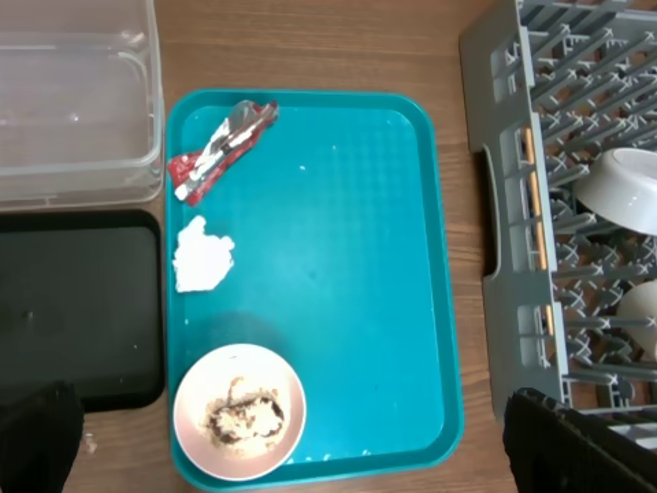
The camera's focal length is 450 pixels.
fingertip-to-teal tray located at (331,295) distance ... 391 mm
distance from fingertips to the black tray located at (10,300) ... 436 mm
the bowl located at (234,363) side relative to gripper (left/right) ... left
TCP to the bowl located at (234,363) along tool axis ... 268 mm
